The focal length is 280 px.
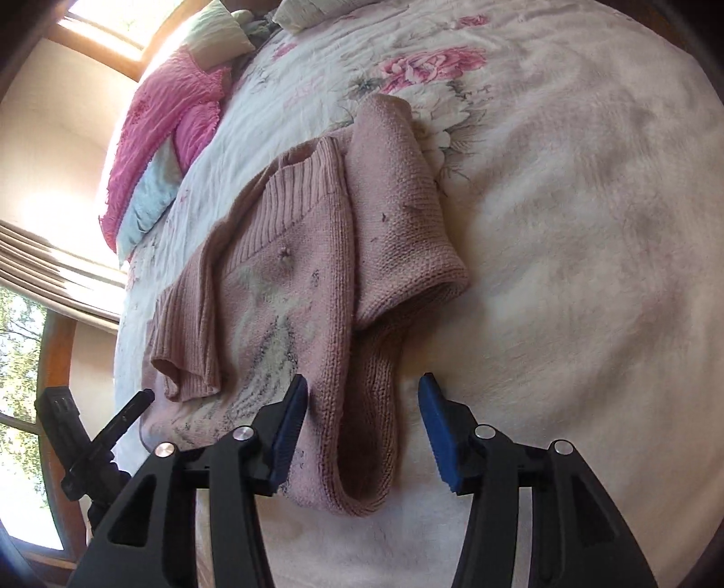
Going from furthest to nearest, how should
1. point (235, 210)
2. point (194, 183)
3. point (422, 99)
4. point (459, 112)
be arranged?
point (194, 183), point (235, 210), point (422, 99), point (459, 112)

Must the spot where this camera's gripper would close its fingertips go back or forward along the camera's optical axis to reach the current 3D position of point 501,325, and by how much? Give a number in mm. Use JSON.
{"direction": "back", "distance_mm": 20}

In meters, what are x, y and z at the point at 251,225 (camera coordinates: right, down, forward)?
(-0.096, -0.074, 0.224)

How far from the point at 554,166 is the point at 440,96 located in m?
0.109

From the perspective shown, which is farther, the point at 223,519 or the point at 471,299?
the point at 471,299

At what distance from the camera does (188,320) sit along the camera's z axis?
230 mm

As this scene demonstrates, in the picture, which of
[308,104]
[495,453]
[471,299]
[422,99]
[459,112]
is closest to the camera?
[495,453]

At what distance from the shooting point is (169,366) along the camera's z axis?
23.4 cm

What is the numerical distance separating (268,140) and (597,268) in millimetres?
363

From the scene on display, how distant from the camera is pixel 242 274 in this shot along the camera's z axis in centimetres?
20.8

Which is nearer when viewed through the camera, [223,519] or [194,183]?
[223,519]

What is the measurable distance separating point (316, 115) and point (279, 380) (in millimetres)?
268

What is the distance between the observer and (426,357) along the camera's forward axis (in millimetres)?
126

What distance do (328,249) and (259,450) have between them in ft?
0.356

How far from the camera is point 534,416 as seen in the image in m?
0.089

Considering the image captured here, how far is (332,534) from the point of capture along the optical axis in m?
0.121

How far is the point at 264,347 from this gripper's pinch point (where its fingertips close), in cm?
7.9

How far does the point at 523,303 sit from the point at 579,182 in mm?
77

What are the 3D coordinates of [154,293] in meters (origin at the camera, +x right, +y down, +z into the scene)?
(-0.470, -0.035, 0.507)

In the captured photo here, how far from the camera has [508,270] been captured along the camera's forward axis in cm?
11.3

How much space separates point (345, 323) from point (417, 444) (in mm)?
66

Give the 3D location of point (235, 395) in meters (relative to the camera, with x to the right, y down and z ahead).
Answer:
(-0.094, 0.065, 0.189)

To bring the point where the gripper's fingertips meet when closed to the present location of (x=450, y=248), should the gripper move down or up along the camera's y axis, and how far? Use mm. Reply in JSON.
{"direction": "up", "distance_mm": 63}

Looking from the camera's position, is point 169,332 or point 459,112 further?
point 169,332

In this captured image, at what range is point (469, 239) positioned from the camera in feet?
0.423

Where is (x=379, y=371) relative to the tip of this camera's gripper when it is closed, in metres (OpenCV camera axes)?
(0.008, -0.007, 0.001)

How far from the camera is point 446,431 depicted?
79 mm
